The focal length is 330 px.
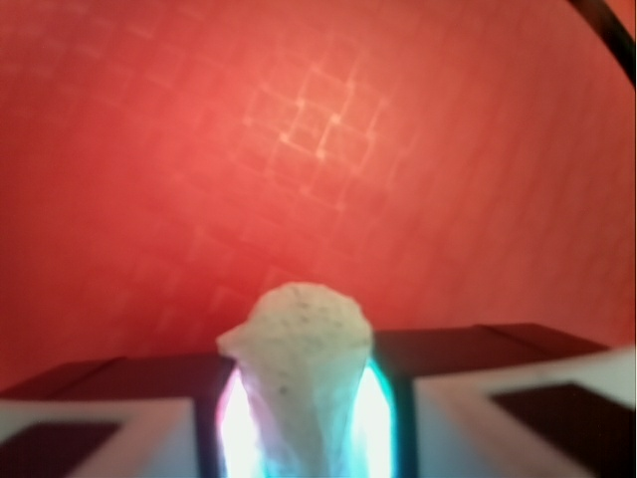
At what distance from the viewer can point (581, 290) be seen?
119mm
